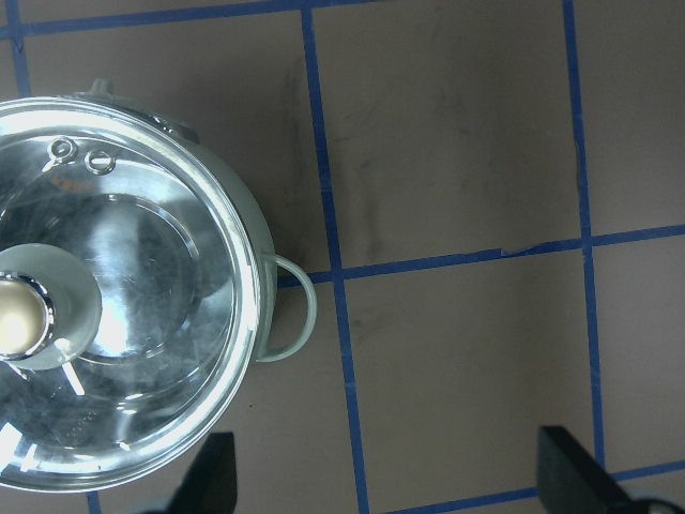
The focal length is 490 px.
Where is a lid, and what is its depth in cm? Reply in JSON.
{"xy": [162, 268], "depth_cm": 35.2}
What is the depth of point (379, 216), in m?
0.45
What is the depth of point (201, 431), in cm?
31.0
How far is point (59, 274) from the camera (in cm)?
26.5
